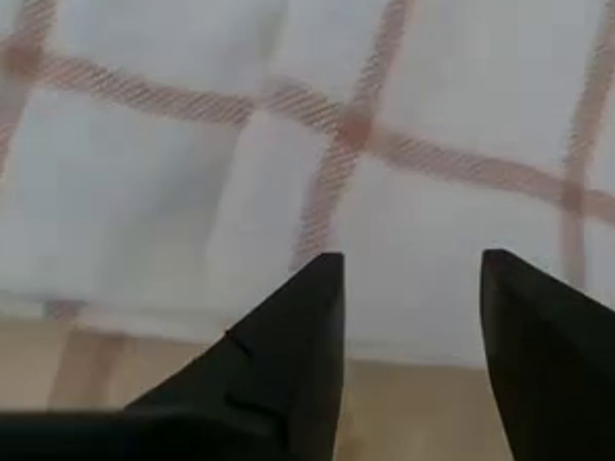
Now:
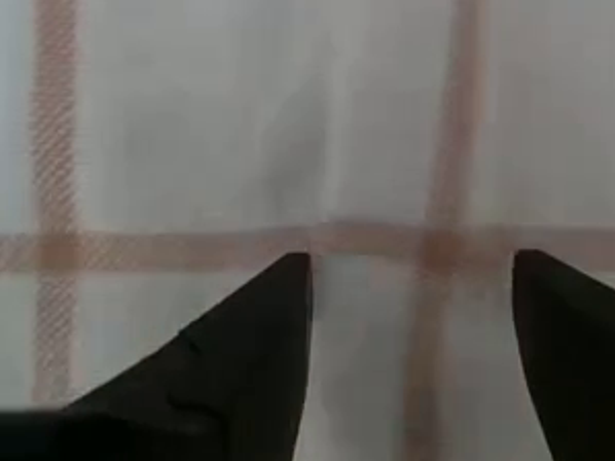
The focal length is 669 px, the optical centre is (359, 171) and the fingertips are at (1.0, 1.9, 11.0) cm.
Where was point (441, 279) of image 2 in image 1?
[349, 154]
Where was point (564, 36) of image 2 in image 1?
[468, 8]
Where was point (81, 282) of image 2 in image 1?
[36, 90]
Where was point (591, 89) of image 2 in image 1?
[477, 52]
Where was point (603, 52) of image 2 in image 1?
[491, 27]
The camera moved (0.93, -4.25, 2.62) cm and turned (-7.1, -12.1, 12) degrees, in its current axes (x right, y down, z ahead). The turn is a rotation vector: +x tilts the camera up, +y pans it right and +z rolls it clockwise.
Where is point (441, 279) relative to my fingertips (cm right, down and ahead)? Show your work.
Match in image 1: (349, 154)
Lens distortion: small
With the camera's turn undone = (349, 154) rotated by (7.1, 12.1, -12) degrees = (479, 57)
Shift in y = 57 − 279 = -222 px
Pixels from centre = 57 − 171 = -114 px
Depth = (focal length × move down − pixels from centre × move ahead) / shift = (669 × (-4.25) − (-114) × 2.62) / (-222) = (-2843.25 − (-298.68)) / (-222) = -2544.57 / (-222) = 11.5 cm
Right of the camera = (x − centre x) × depth / focal length = (441 − 359) × 11.5 / 669 = 1.4 cm
Down from the camera = (y − centre y) × depth / focal length = (279 − 171) × 11.5 / 669 = 1.9 cm
From the fingertips = (right, down, depth) − fingertips = (1.4, 1.9, 11.5) − (1.0, 1.9, 11.0) = (0.4, 0.0, 0.5) cm
Between the fingers? yes
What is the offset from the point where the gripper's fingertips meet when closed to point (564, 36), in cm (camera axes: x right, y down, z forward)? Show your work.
Match in image 1: (468, 8)
Lens distortion: small
With the camera's turn undone = (468, 8) rotated by (7.1, 12.1, -12) degrees = (577, -132)
Shift in y = -132 − 36 = -168 px
Pixels from centre = -132 − 171 = -303 px
Depth = (focal length × move down − pixels from centre × move ahead) / shift = (669 × (-4.25) − (-303) × 2.62) / (-168) = (-2843.25 − (-793.86)) / (-168) = -2049.39 / (-168) = 12.2 cm
Right of the camera = (x − centre x) × depth / focal length = (564 − 359) × 12.2 / 669 = 3.7 cm
Down from the camera = (y − centre y) × depth / focal length = (36 − 171) × 12.2 / 669 = -2.5 cm
From the fingertips = (right, down, depth) − fingertips = (3.7, -2.5, 12.2) − (1.0, 1.9, 11.0) = (2.7, -4.4, 1.2) cm
Between the fingers? no
